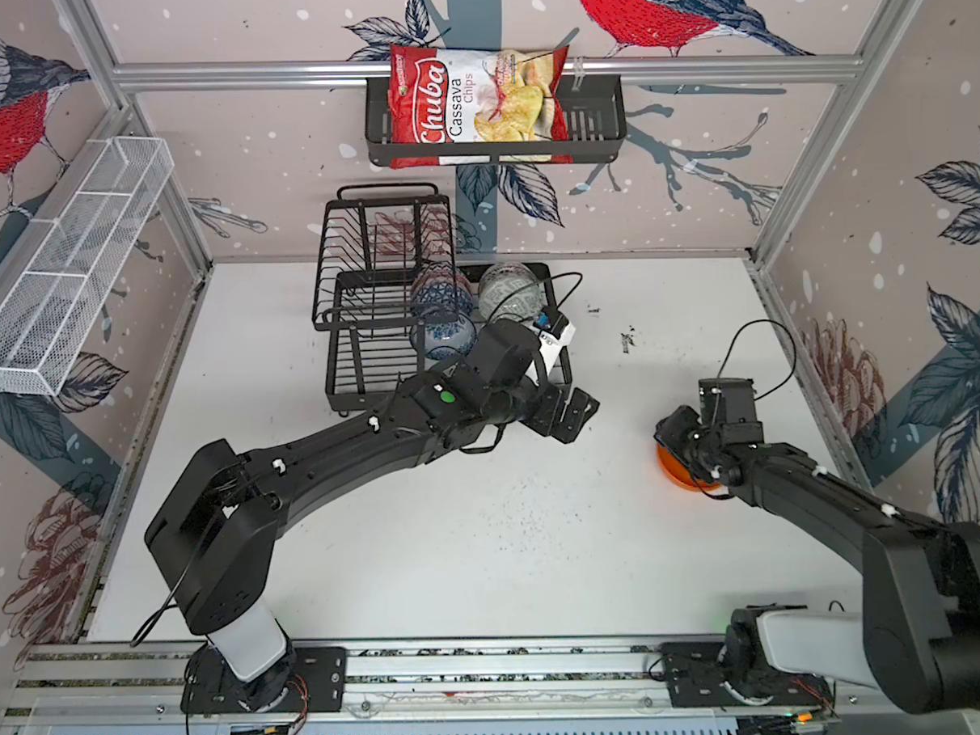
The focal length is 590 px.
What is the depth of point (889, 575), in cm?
44.0
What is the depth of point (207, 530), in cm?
47.0
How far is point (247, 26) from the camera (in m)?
0.934
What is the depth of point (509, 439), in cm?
71.4
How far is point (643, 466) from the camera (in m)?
0.941
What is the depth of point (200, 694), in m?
0.729
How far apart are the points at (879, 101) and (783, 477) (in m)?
0.735
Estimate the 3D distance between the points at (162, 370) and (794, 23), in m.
1.249
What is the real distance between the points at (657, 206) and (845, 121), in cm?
34.3
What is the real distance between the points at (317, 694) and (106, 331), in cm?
64.3
